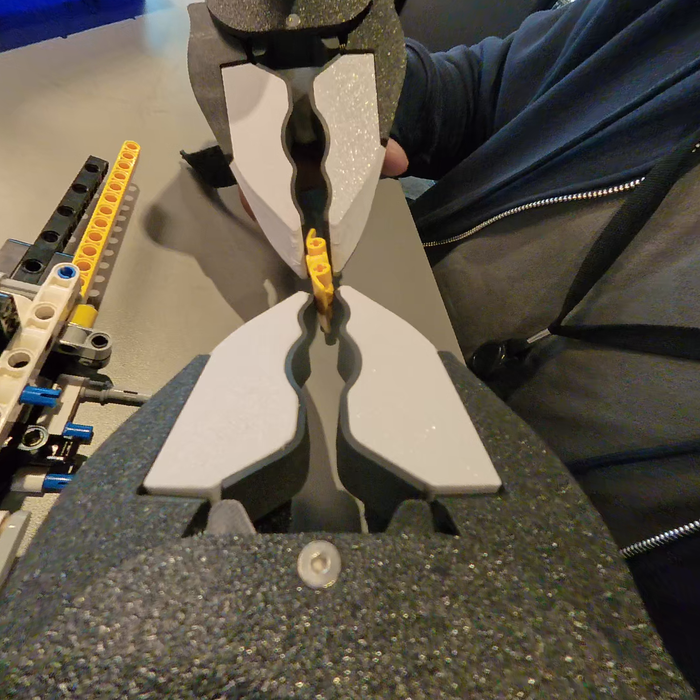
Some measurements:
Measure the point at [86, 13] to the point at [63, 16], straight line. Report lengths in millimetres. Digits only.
21
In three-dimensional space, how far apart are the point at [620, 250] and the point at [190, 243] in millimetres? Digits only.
243
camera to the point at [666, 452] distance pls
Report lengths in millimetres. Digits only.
194
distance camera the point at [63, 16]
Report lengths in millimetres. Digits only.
211
